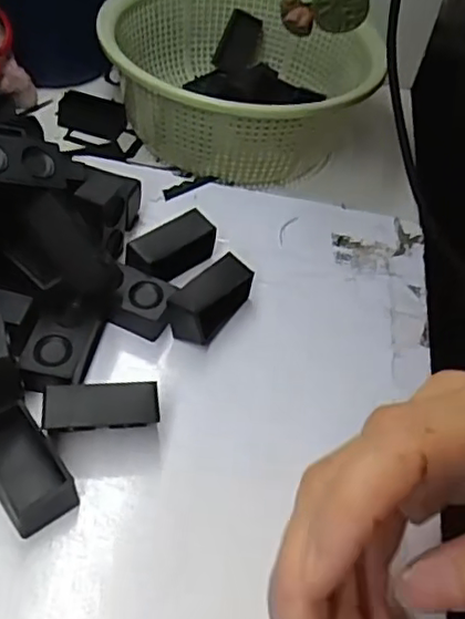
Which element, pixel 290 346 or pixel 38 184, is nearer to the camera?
pixel 38 184

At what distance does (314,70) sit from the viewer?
1.585 feet

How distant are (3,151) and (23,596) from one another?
0.538ft

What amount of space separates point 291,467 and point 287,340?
0.209 feet

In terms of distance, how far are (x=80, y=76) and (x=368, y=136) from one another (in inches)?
8.50

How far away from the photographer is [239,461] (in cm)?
26.4

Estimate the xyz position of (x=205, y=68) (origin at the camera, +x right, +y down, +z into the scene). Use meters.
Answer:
(-0.021, -0.183, 0.498)

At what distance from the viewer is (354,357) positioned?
0.303 metres

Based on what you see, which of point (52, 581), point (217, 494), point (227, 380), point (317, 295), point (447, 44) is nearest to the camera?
point (52, 581)

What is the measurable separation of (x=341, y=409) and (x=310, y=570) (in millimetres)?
134

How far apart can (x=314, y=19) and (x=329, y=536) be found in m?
0.239

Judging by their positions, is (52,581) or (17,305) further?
(17,305)

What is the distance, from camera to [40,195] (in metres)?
0.266

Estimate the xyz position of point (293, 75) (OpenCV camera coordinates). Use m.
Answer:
(0.047, -0.177, 0.497)

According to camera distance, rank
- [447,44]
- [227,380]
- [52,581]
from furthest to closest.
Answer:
1. [447,44]
2. [227,380]
3. [52,581]

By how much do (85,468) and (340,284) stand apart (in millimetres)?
152

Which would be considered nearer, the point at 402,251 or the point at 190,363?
the point at 190,363

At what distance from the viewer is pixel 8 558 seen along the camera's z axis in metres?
0.225

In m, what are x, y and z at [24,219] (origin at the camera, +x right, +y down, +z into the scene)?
(-0.084, -0.036, 0.266)

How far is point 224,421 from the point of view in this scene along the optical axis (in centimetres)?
27.3

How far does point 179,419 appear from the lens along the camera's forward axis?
26.9 cm

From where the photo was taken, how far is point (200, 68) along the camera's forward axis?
0.496 meters

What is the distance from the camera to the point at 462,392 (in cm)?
16.7
